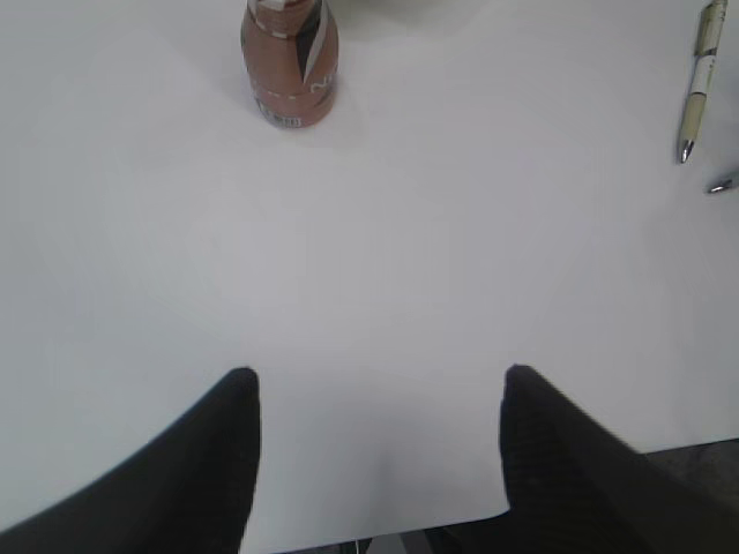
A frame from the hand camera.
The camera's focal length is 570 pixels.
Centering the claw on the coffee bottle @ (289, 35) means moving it 2 in to the left and 3 in up.
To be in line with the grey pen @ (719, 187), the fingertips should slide 10 in to the right.
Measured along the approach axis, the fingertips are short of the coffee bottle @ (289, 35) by 9 in.
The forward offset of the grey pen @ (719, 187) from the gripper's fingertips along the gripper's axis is 12 in.
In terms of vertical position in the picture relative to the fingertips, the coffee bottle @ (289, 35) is further up.
